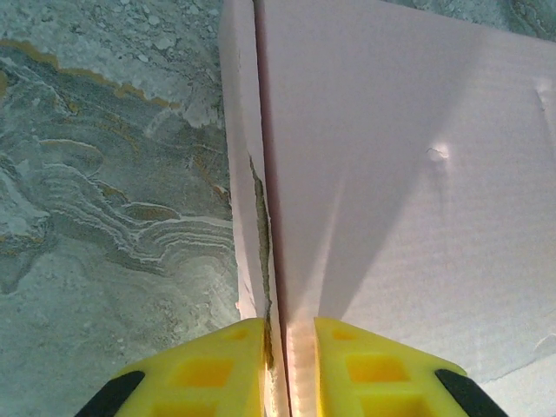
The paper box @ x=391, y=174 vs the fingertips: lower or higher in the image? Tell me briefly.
In the image, the paper box @ x=391, y=174 appears higher than the fingertips.
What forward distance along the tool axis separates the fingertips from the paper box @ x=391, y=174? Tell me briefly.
4.1 centimeters in the pointing direction.
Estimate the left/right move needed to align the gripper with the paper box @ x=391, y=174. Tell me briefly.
Should be 3.5 centimeters to the right.
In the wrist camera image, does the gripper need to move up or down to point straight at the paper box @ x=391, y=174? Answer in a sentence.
Head up to aim at the paper box @ x=391, y=174.
